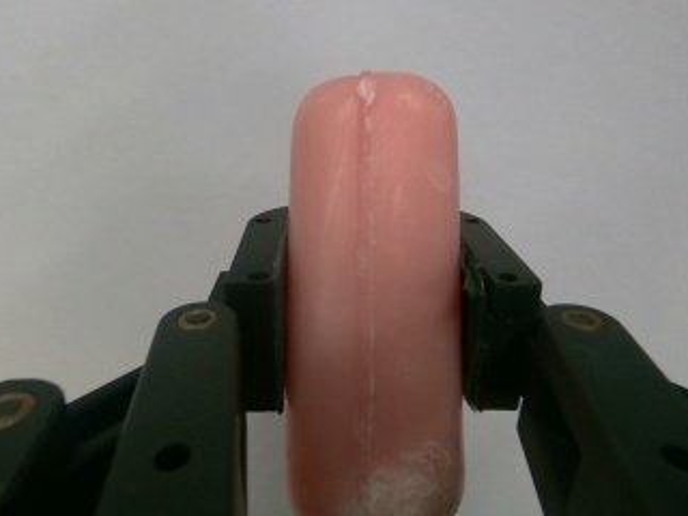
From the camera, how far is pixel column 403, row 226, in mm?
83 mm.
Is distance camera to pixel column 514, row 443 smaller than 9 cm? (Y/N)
N.
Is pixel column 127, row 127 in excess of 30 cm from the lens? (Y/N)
N.
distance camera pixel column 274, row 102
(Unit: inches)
6.9 in.
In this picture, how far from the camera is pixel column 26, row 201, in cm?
15.5 cm.
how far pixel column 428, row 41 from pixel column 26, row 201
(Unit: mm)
161 mm.
